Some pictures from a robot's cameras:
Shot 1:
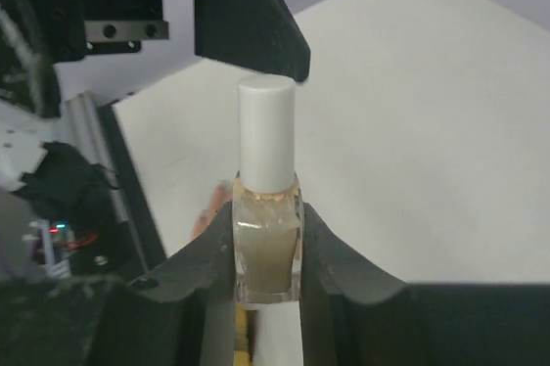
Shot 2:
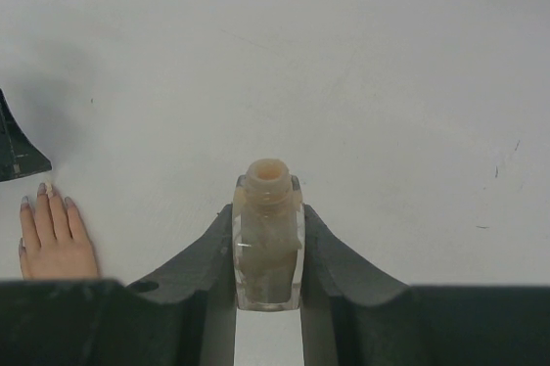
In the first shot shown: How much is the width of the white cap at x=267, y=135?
15 mm

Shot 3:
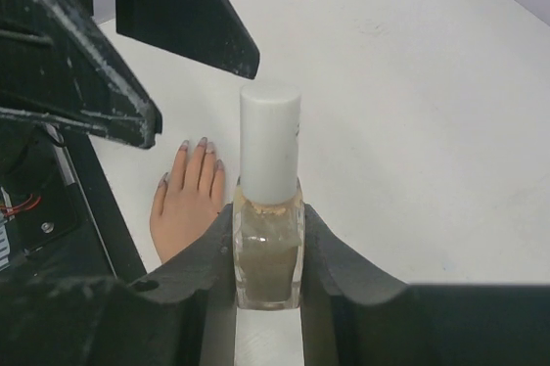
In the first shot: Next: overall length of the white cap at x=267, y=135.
33 mm

